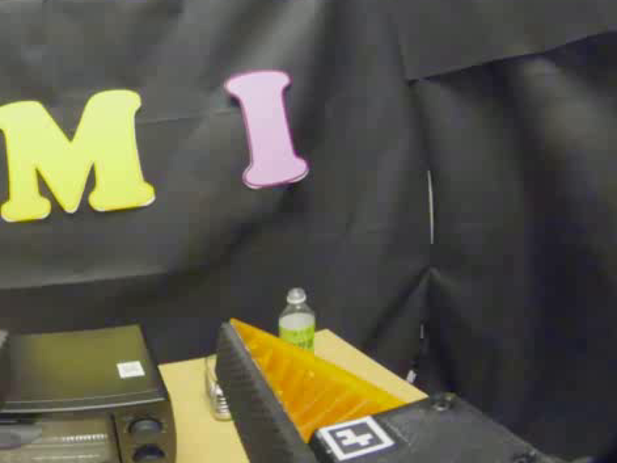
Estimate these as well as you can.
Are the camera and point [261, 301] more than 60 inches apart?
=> no
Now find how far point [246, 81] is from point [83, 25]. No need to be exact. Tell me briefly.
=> Straight line: 16 inches.
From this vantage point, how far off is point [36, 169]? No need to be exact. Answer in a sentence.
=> I'd estimate 29 inches.
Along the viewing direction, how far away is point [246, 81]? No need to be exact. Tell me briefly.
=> Somewhere near 36 inches.
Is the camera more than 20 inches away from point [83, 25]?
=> yes
